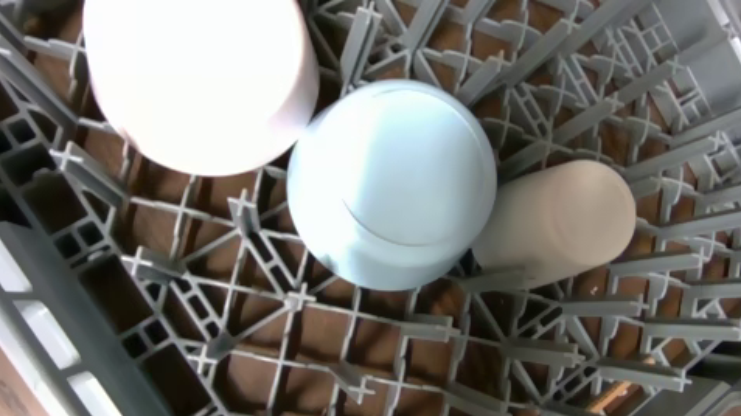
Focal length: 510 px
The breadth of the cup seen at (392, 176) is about 102 mm.
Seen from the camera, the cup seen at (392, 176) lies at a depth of 252 mm.
